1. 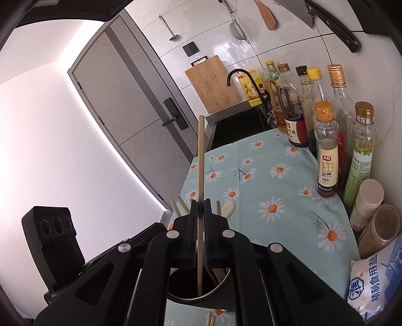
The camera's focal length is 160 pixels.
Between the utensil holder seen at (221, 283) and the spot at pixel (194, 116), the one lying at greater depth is the spot at pixel (194, 116).
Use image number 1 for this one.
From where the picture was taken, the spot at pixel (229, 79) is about 0.74 m away.
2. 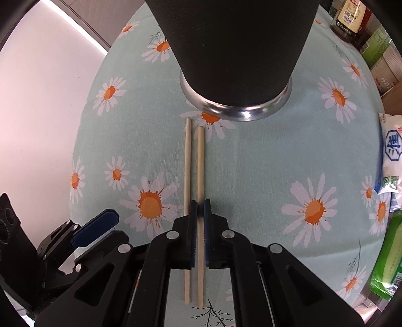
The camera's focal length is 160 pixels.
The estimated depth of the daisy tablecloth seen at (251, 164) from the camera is 0.13 m.
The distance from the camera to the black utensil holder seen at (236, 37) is 0.05 m.
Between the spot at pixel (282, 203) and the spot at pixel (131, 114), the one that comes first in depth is the spot at pixel (282, 203).
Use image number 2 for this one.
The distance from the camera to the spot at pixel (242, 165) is 0.13 m.
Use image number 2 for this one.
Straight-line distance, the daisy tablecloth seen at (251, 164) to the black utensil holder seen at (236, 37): 0.10 m.
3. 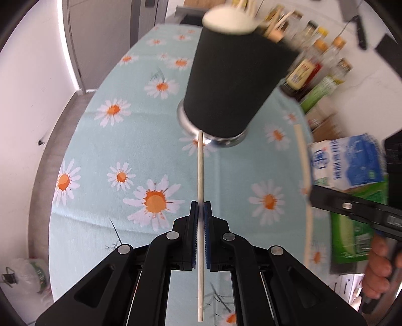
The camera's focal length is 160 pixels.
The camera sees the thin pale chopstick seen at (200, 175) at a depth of 0.14 m.
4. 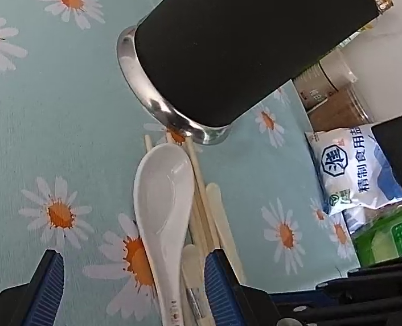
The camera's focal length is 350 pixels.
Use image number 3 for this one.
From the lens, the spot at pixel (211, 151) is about 0.22 m away.
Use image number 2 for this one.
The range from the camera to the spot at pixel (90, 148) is 0.17 m.
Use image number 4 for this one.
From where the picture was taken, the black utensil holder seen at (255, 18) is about 0.20 m away.
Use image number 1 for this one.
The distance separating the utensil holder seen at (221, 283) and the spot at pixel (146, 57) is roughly 1.28 m.
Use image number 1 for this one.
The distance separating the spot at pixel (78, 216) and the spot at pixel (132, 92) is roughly 1.16 m.
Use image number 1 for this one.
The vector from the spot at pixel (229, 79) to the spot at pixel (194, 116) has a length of 0.46 m.
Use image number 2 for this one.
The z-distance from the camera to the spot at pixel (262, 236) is 0.12 m.
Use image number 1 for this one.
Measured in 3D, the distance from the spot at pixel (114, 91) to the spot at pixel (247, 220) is 1.40 m.
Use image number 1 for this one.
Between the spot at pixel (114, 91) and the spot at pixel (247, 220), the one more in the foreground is the spot at pixel (247, 220).
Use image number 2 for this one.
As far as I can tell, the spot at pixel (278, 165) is 0.12 m from the camera.
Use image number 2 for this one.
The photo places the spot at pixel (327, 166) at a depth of 0.11 m.
